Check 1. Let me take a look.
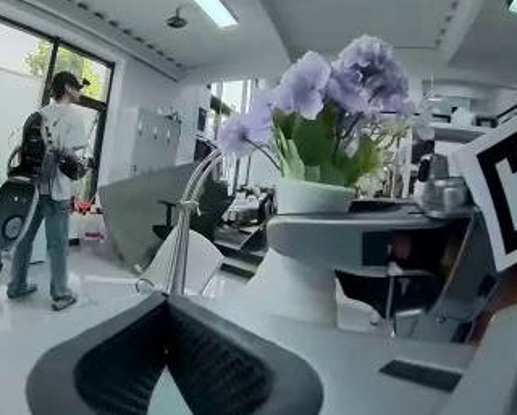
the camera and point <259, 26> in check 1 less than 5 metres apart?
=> yes
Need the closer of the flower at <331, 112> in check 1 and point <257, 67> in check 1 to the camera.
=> the flower at <331, 112> in check 1
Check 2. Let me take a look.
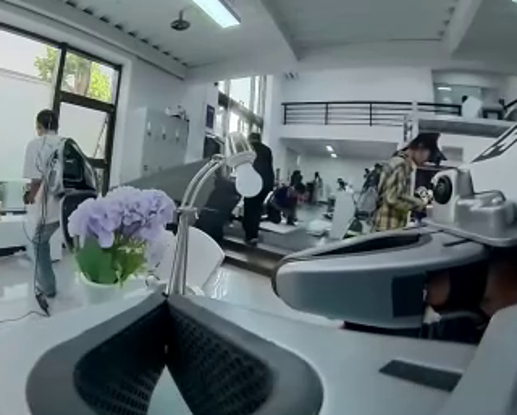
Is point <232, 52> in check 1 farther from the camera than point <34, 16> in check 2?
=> yes
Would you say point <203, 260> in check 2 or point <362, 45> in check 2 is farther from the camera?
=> point <362, 45> in check 2
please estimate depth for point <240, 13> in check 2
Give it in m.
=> 2.21 metres
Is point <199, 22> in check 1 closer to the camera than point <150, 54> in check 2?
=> yes
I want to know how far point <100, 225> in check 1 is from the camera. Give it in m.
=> 2.55 metres
